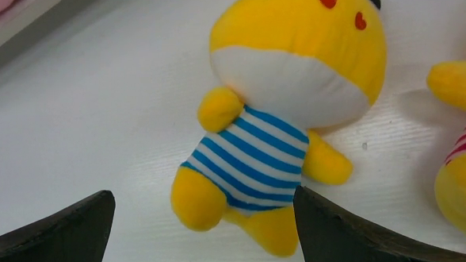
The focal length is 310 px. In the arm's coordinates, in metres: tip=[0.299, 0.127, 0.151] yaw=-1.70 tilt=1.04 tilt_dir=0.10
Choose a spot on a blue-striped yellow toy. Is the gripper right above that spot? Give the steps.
Blue-striped yellow toy: pixel (268, 105)
Where the gripper would land: (240, 195)
Gap right in the picture ≈ 0.021 m
Gap up in the picture ≈ 0.055 m
Picture right, in the arm's axes = (cos(yaw), sin(yaw)) = (cos(-1.70), sin(-1.70)) = (-0.129, -0.992)
Picture up, in the arm's axes = (-sin(yaw), cos(yaw)) = (0.992, -0.129)
Move = gap right · picture right + gap up · picture up = 0.021 · (-0.129, -0.992) + 0.055 · (0.992, -0.129) = (0.052, -0.028) m
New position = tip + move = (0.299, 0.127) + (0.052, -0.028) = (0.351, 0.099) m
Distance to move = √(0.052² + (-0.028)²) = 0.059 m
Lined up (within 0.02 m)? 0.059 ≥ 0.02, so no
